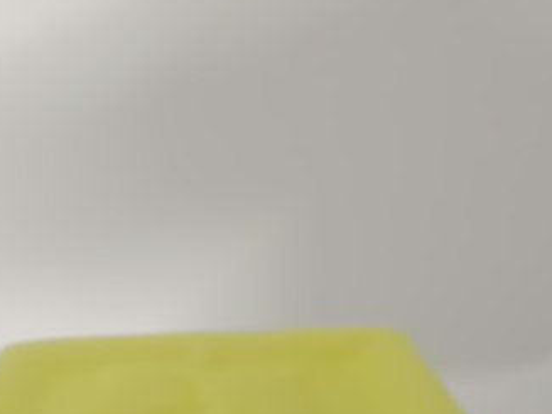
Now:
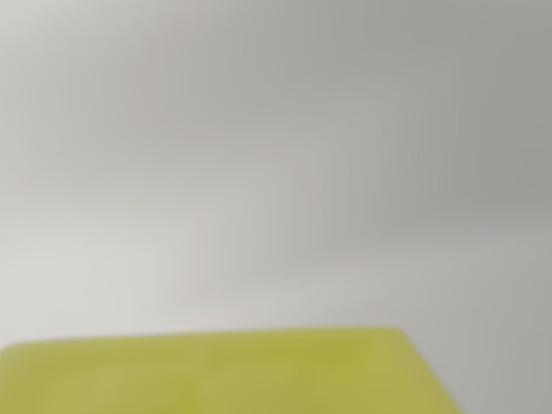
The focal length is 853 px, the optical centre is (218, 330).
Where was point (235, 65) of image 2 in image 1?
[237, 64]
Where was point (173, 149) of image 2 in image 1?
[151, 181]
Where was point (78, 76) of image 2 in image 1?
[19, 81]
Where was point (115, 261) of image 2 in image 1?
[74, 330]
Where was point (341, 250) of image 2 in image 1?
[382, 317]
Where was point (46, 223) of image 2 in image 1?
out of view
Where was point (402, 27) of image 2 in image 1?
[471, 12]
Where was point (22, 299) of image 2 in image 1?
out of view
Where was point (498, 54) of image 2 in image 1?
out of view
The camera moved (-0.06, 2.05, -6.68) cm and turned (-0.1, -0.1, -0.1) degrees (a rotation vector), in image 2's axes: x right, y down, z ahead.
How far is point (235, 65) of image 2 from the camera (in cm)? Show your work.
Match in image 1: (237, 64)
Lens distortion: small
With the camera's turn undone = (237, 64) rotated by (0.1, 0.1, 0.1) degrees = (239, 62)
Shift in x = 239 − 235 = 4 px, too small to triangulate
Depth ≈ 23.6 cm
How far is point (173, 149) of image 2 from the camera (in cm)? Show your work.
Match in image 1: (151, 181)
Lens distortion: small
With the camera's turn undone = (151, 181) rotated by (0.1, 0.1, 0.1) degrees = (153, 179)
Shift in y = 179 − 149 = 30 px
Pixels from centre = 179 − 330 = -151 px
Depth = (focal length × move down − pixels from centre × move ahead) ÷ shift = (853 × 2.05 − (-151) × (-6.68)) ÷ 30 = (1748.65 − 1008.68) ÷ 30 = 739.97 ÷ 30 = 24.7 cm
